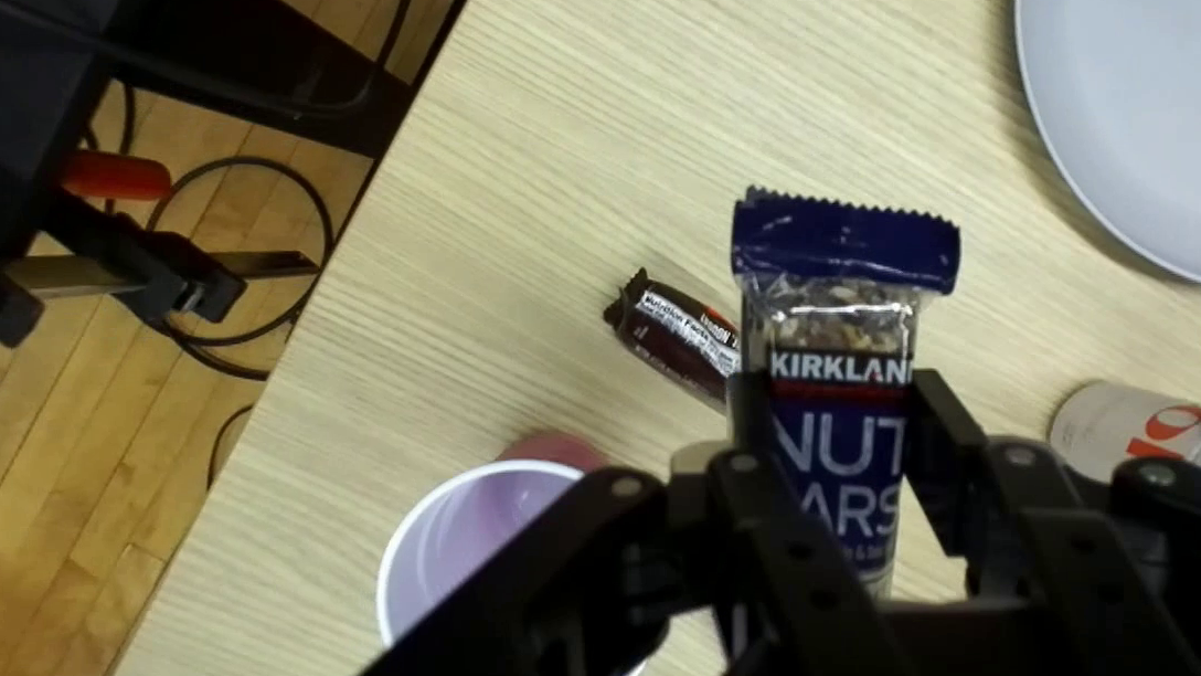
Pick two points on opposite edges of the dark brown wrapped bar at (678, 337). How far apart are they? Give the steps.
Real span ≈ 3.6 cm
Edges: (658, 370), (702, 302)
Span in pixels = sqrt((702 - 658)^2 + (370 - 302)^2) = 81 px
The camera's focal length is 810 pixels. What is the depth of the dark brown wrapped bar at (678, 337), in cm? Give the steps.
Distance from the camera = focal length * real span / span in pixels = 810 * 3.6 / 81 = 36.0 cm
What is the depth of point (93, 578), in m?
1.156
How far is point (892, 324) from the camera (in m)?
0.155
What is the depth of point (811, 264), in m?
0.152
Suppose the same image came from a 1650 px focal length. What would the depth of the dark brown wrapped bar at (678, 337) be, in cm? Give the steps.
Distance from the camera = focal length * real span / span in pixels = 1650 * 3.6 / 81 = 73.3 cm
